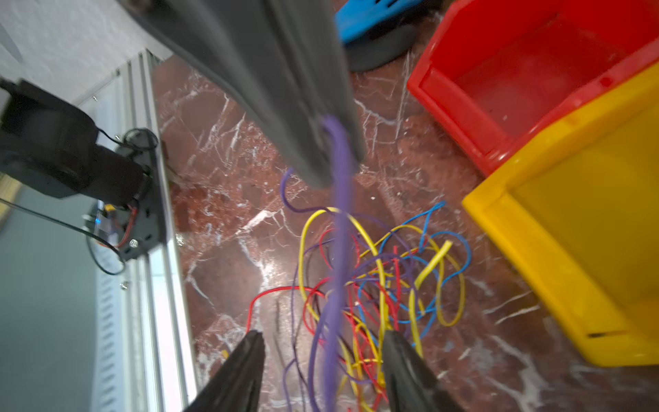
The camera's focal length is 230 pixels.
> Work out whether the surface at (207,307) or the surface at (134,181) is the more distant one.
surface at (134,181)
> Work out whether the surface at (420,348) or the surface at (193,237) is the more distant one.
surface at (193,237)
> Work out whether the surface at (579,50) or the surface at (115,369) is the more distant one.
surface at (115,369)
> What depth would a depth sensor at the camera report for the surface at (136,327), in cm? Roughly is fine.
28
